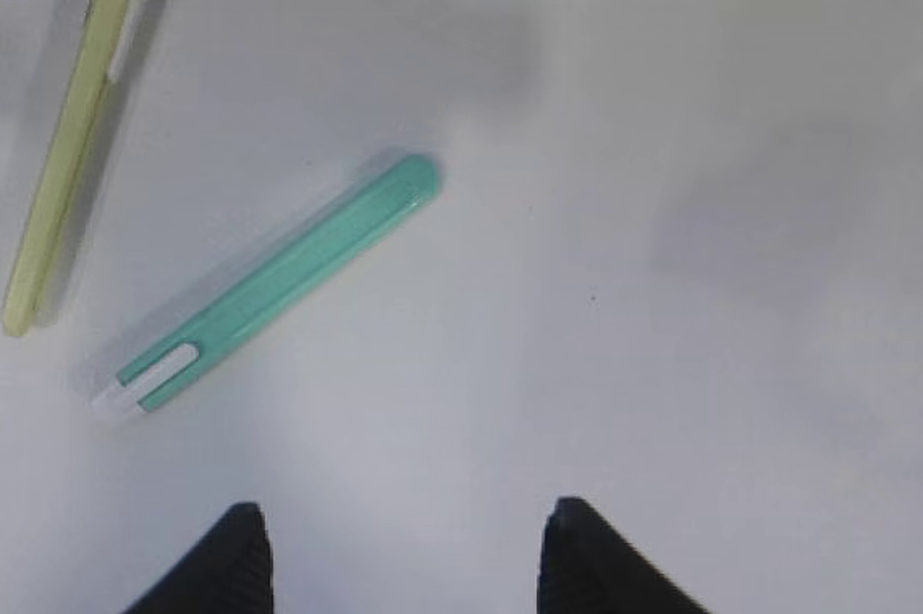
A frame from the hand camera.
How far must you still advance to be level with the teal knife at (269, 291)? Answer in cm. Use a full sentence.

The forward offset of the teal knife at (269, 291) from the gripper's fingertips along the tool axis is 13.4 cm.

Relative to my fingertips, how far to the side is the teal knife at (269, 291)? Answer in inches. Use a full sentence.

Taken left-right from the claw, the teal knife at (269, 291) is located 1.5 in to the left.

